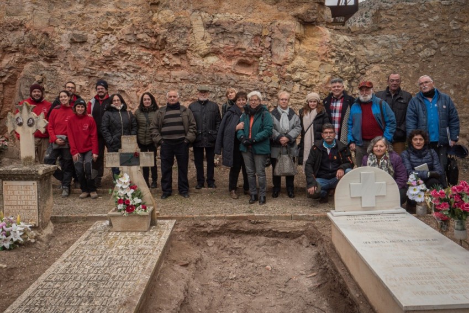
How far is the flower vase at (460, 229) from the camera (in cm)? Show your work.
Edges: (459, 219), (460, 240)
Real size: about 24.6 cm
Size in the image = sqrt((460 - 459)^2 + (240 - 219)^2) = 21 px
Focal length: about 380 px
Distance = focal length * real size / size in the image = 380 * 24.6 / 21 = 445.1 cm
